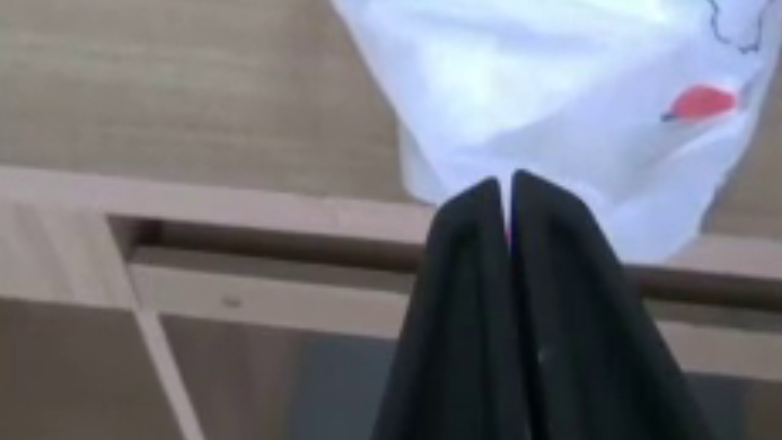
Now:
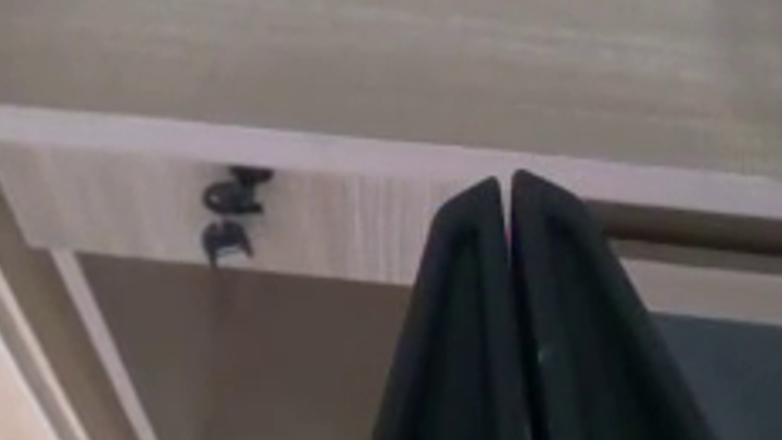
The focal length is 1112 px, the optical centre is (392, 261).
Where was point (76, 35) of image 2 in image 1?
out of view
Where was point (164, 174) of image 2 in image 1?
out of view
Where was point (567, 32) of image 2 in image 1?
[133, 47]
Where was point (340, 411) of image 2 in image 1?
[123, 420]
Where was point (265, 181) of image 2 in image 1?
out of view
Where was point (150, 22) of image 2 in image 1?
out of view
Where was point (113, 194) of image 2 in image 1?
out of view
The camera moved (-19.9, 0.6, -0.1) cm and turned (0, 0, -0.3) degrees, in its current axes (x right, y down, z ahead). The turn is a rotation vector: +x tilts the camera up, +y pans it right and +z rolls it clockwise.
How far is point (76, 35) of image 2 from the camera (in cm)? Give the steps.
In image 1: out of view, so can't triangulate
Depth ~ 50.9 cm
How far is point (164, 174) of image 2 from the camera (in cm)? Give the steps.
In image 1: out of view, so can't triangulate
Depth ~ 52.6 cm
